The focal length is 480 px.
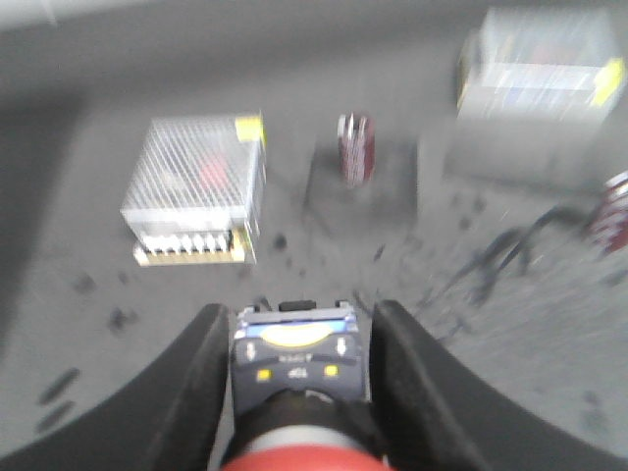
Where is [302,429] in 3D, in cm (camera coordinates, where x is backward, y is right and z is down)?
(-8.5, 0.0, 3.7)

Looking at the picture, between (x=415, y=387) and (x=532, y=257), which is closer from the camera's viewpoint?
(x=415, y=387)

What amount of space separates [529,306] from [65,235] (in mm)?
375

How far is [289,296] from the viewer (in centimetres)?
35.8

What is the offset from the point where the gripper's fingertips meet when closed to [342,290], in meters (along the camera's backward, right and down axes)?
(-0.235, 0.030, 0.026)

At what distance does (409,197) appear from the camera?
16.23 inches

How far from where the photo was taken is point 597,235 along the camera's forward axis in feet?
1.164

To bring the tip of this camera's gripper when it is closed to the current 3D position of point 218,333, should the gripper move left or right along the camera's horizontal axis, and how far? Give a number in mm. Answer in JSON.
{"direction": "left", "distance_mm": 18}

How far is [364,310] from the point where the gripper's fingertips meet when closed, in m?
0.230

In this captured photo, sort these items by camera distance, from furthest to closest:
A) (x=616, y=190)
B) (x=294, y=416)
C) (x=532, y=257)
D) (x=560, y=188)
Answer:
1. (x=560, y=188)
2. (x=532, y=257)
3. (x=616, y=190)
4. (x=294, y=416)

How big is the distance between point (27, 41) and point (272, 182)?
493 millimetres

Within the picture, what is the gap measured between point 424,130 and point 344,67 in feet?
0.481

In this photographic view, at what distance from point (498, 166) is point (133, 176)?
0.338 m

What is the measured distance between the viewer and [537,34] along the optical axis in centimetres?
48.9

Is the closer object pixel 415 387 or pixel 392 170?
pixel 415 387

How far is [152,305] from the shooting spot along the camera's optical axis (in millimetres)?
365

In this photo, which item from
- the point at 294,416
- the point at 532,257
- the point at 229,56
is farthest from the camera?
the point at 229,56

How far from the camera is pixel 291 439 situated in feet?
0.268

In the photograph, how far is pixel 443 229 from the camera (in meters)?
0.385

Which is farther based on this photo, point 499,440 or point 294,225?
point 294,225

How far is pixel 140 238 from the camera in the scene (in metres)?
0.387

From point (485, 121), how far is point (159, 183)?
1.012 ft

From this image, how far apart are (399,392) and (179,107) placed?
0.500 metres

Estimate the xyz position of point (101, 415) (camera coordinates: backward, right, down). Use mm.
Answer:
(-72, -29, 30)

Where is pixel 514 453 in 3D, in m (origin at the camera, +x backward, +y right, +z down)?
(-0.062, 0.027, 0.030)

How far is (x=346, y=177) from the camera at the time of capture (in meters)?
0.432

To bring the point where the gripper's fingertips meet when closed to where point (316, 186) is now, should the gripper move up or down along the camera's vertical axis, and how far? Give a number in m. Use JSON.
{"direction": "up", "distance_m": 0.055}
